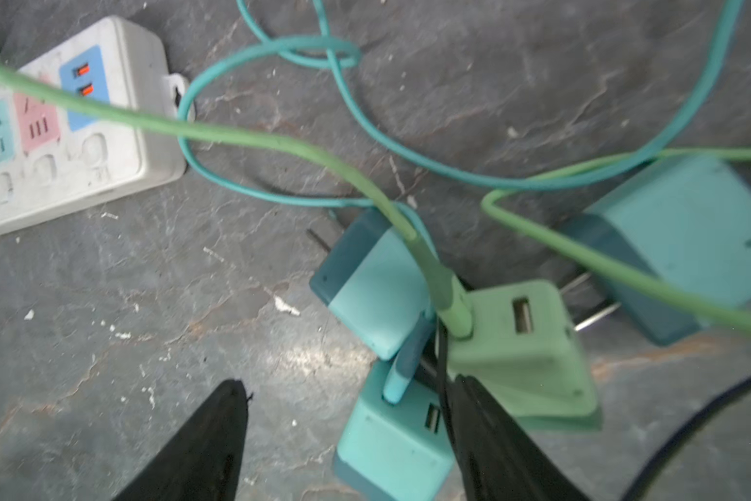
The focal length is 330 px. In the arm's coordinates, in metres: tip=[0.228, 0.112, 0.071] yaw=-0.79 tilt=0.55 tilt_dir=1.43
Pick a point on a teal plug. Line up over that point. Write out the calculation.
Teal plug: pixel (396, 443)
Going straight down, the gripper lands at: (374, 343)
Gap right in the image ~ 0.010 m
Gap up in the image ~ -0.032 m
Image right, in the arm's axes = (cos(yaw), sin(yaw)) = (cos(-0.79), sin(-0.79)) = (0.704, -0.710)
Image up, in the arm's axes = (-sin(yaw), cos(yaw)) = (0.710, 0.704)
Move = gap right * image right + gap up * image up = 0.010 * (0.704, -0.710) + (-0.032) * (0.710, 0.704) = (-0.016, -0.030) m
New position = tip + move = (0.228, 0.112) + (-0.016, -0.030) = (0.212, 0.082) m
Length of the move = sqrt((-0.016)**2 + (-0.030)**2) = 0.034 m
Lined up before the move (within 0.02 m)? 0.034 >= 0.02, so no
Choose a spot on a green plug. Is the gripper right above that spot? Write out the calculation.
Green plug: pixel (522, 347)
Going straight down, the gripper lands at: (374, 343)
Gap right in the image ~ 0.049 m
Gap up in the image ~ 0.010 m
Image right, in the arm's axes = (cos(yaw), sin(yaw)) = (cos(-0.79), sin(-0.79)) = (0.704, -0.710)
Image up, in the arm's axes = (-sin(yaw), cos(yaw)) = (0.710, 0.704)
Move = gap right * image right + gap up * image up = 0.049 * (0.704, -0.710) + 0.010 * (0.710, 0.704) = (0.042, -0.028) m
New position = tip + move = (0.228, 0.112) + (0.042, -0.028) = (0.270, 0.084) m
Length of the move = sqrt(0.042**2 + (-0.028)**2) = 0.050 m
Lined up (within 0.02 m)? 0.050 >= 0.02, so no
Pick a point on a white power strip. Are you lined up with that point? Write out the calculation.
White power strip: pixel (18, 160)
Going straight down, the gripper lands at: (374, 343)
Gap right in the image ~ -0.214 m
Gap up in the image ~ 0.073 m
Image right, in the arm's axes = (cos(yaw), sin(yaw)) = (cos(-0.79), sin(-0.79)) = (0.704, -0.710)
Image up, in the arm's axes = (-sin(yaw), cos(yaw)) = (0.710, 0.704)
Move = gap right * image right + gap up * image up = -0.214 * (0.704, -0.710) + 0.073 * (0.710, 0.704) = (-0.099, 0.203) m
New position = tip + move = (0.228, 0.112) + (-0.099, 0.203) = (0.129, 0.315) m
Length of the move = sqrt((-0.099)**2 + 0.203**2) = 0.226 m
Lined up (within 0.02 m)? 0.226 >= 0.02, so no
